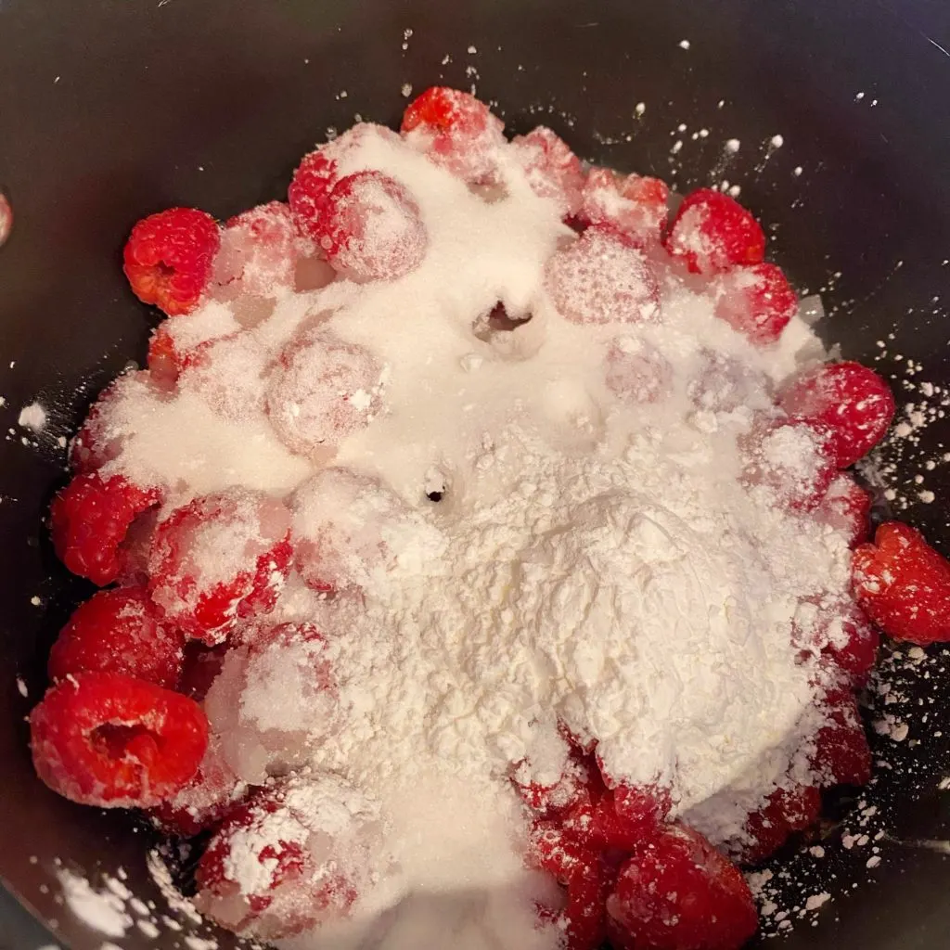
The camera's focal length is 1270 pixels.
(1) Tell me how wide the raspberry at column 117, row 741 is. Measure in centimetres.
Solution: ~2.1 centimeters
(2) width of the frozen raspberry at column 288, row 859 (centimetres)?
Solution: ~1.8 centimeters
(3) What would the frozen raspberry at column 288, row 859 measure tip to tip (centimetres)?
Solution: ~2.5 centimeters
